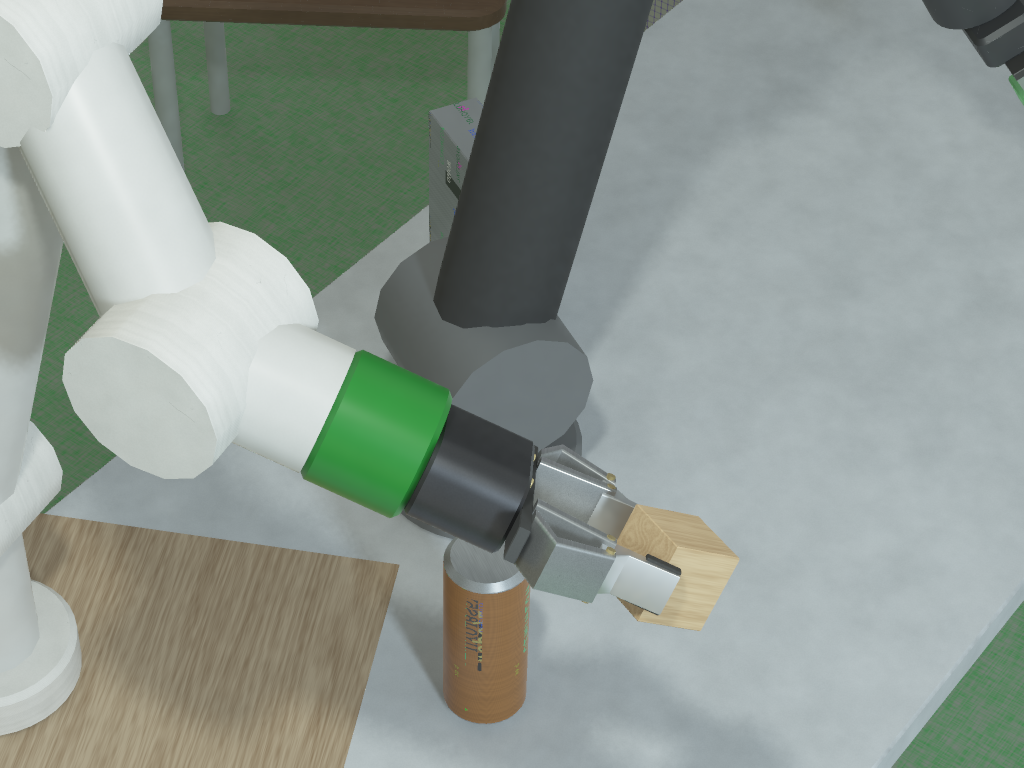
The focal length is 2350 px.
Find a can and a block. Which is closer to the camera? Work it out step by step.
Can: pixel (484, 634), depth ≈ 142.3 cm
Block: pixel (684, 553), depth ≈ 110.8 cm
Depths: 110.8 < 142.3
Closer to the camera: block
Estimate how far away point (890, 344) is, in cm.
175.3
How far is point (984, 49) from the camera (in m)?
1.562
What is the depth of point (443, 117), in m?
1.657
